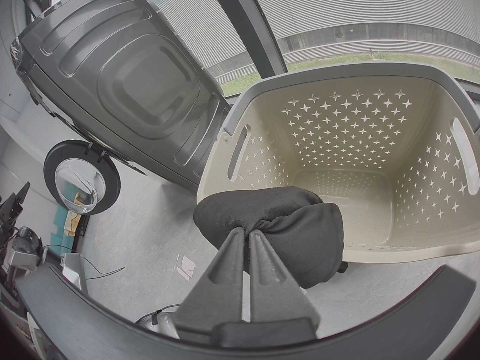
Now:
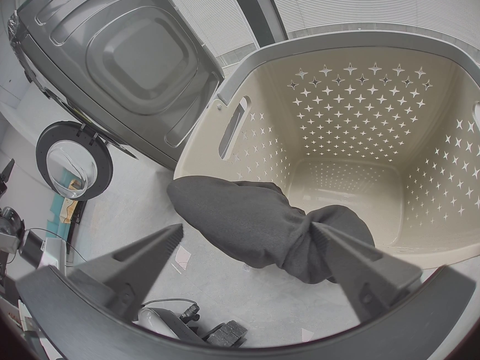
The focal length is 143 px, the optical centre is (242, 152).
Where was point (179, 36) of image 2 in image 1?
[181, 62]
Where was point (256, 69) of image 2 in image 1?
[254, 100]
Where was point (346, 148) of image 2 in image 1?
[337, 159]
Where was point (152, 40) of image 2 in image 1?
[157, 67]
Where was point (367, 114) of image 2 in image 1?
[353, 131]
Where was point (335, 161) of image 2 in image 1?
[329, 170]
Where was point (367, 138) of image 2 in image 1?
[356, 150]
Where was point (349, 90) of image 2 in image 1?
[336, 112]
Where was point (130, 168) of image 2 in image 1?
[135, 182]
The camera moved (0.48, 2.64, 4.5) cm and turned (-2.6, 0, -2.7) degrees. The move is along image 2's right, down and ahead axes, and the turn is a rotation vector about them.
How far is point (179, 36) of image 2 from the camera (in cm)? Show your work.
Match in image 1: (181, 62)
Lens distortion: too large to triangulate
Depth by eye ≈ 32.4 cm
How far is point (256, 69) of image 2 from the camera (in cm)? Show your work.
Match in image 1: (254, 100)
Lens distortion: too large to triangulate
Depth by eye ≈ 21.9 cm
